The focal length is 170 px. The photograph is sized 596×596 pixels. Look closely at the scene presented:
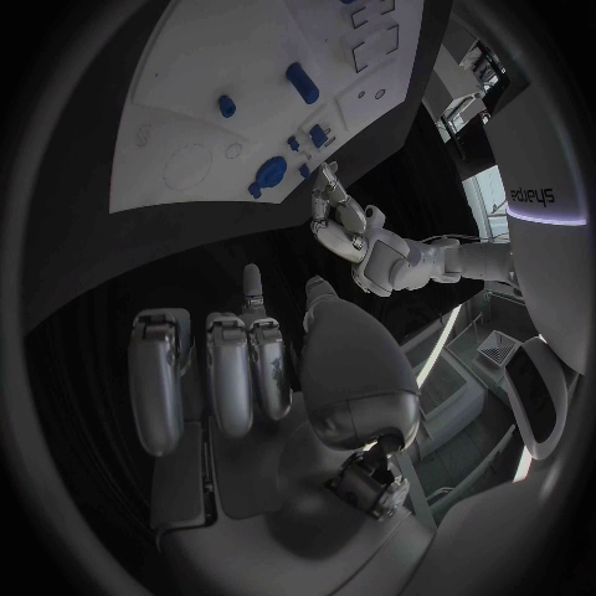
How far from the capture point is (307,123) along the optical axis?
19.7 centimetres

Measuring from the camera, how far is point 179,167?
0.14m

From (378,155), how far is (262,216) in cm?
47.9

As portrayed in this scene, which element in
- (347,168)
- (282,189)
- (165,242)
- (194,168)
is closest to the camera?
(194,168)

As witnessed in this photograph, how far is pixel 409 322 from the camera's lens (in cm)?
139.8

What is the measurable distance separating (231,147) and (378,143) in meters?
0.47

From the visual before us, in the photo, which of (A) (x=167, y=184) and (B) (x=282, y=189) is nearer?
(A) (x=167, y=184)

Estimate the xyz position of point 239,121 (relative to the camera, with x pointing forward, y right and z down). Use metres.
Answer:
(0.129, -0.056, -0.146)

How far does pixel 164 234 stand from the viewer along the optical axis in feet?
0.73

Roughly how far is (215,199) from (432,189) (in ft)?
5.79

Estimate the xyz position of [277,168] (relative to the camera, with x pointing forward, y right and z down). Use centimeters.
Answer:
(25.5, -2.7, -17.9)

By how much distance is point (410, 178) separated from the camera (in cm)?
114.3

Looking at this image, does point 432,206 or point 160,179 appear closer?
point 160,179

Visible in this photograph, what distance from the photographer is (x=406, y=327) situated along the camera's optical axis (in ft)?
4.68

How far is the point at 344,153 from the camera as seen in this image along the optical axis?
0.36 m

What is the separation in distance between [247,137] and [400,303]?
5.200ft

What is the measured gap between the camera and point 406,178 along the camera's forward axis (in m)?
1.16

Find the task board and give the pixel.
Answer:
(211, 88)
